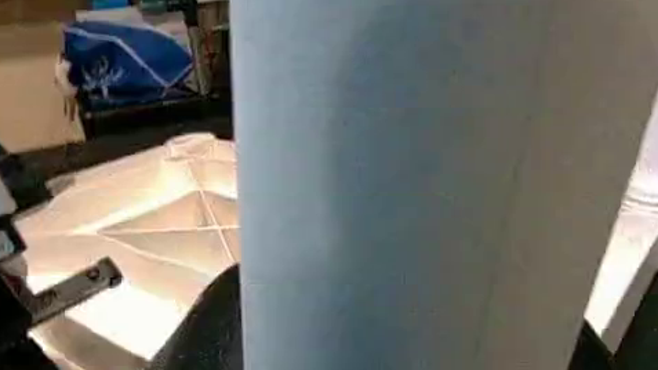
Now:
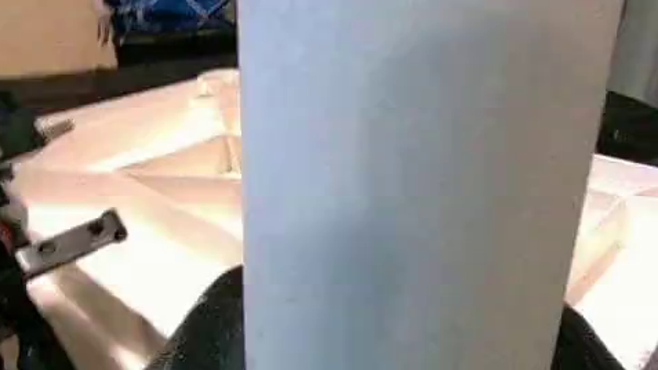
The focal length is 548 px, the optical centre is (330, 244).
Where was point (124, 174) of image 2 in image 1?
[107, 234]
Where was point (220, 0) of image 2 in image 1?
[181, 72]
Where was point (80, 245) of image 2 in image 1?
[80, 290]
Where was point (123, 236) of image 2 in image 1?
[118, 281]
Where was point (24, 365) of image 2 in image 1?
out of view
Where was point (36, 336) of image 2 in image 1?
out of view
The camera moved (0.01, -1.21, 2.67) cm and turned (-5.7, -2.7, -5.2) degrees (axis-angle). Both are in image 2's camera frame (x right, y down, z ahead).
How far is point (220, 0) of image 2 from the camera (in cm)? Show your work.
Match in image 1: (181, 72)
Lens distortion: small
With the camera's turn undone = (181, 72) rotated by (5.7, 2.7, 5.2) degrees = (222, 0)
Disparity in x = 222 − 220 = 2 px, too small to triangulate
Depth ≈ 108.6 cm
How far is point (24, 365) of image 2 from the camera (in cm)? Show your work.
Match in image 1: out of view, so can't triangulate
Depth ≈ 20.1 cm
